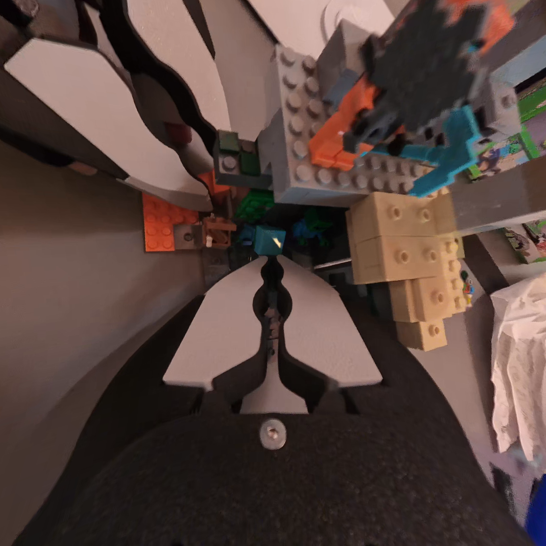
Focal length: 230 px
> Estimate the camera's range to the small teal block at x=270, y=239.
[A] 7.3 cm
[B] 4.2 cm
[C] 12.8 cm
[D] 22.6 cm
[C] 12.8 cm
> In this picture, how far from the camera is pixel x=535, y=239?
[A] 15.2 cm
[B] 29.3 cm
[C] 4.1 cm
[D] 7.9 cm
[B] 29.3 cm
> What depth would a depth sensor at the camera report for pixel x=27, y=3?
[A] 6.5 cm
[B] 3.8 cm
[A] 6.5 cm
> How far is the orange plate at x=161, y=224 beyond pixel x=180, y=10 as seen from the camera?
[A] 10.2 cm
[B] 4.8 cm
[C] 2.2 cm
[B] 4.8 cm
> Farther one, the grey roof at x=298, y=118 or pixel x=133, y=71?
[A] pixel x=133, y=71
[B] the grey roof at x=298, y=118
[A] pixel x=133, y=71
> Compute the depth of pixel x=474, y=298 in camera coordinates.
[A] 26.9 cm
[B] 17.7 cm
[A] 26.9 cm
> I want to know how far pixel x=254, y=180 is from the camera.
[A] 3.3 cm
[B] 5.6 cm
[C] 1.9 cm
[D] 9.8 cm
[D] 9.8 cm
